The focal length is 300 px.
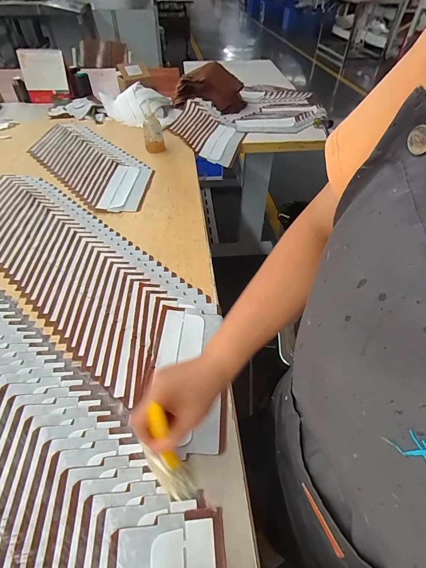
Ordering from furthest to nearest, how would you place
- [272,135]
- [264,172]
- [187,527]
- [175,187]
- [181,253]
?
[264,172]
[272,135]
[175,187]
[181,253]
[187,527]

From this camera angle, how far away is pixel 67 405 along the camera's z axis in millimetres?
447

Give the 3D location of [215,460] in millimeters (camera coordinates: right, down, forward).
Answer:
(3, 235, 404)

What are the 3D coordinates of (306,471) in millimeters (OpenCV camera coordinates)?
(100, 201, 326)

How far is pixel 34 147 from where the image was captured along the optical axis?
976mm

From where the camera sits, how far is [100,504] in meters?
0.363

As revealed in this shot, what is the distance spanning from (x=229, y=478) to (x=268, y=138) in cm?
103.6

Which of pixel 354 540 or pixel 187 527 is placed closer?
pixel 354 540

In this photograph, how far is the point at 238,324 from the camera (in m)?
0.341

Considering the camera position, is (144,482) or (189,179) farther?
(189,179)

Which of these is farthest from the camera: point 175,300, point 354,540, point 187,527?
point 175,300

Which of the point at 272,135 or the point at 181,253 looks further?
the point at 272,135

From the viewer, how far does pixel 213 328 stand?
538 mm

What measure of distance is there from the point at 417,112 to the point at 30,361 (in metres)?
0.566

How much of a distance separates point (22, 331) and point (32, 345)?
39mm

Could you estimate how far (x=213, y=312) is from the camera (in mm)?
564

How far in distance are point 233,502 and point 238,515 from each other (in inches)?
0.55

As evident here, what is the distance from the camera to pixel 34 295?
0.591m

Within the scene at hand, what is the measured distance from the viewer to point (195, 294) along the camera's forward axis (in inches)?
23.39

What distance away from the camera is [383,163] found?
0.192 meters

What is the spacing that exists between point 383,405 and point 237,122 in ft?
3.922

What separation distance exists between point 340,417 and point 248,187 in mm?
1360

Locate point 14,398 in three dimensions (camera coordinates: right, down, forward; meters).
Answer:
(-0.294, 0.169, 0.451)
